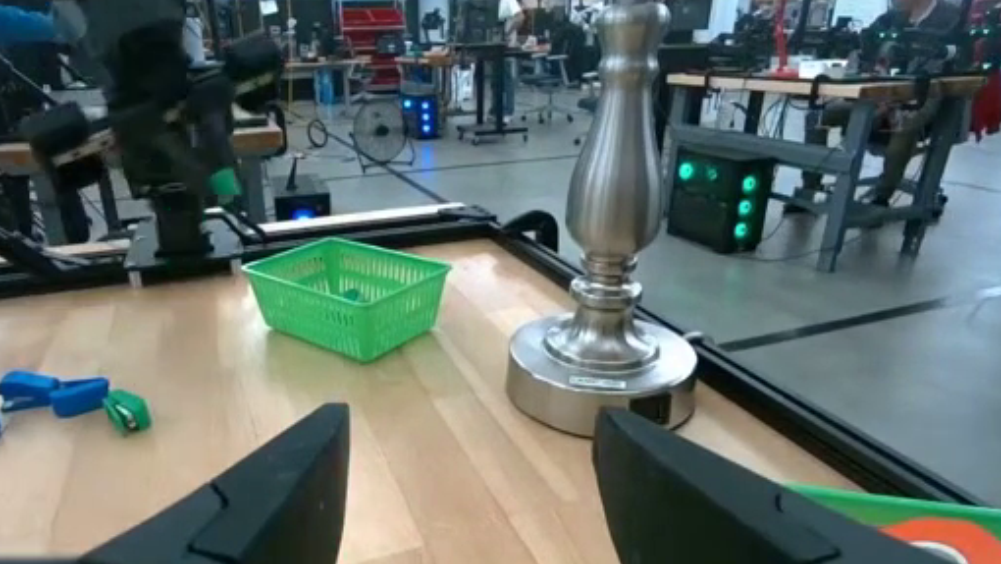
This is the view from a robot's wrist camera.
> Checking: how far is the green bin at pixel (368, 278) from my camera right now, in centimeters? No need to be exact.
~60 centimeters.
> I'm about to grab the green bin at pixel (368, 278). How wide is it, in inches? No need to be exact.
~6 inches.
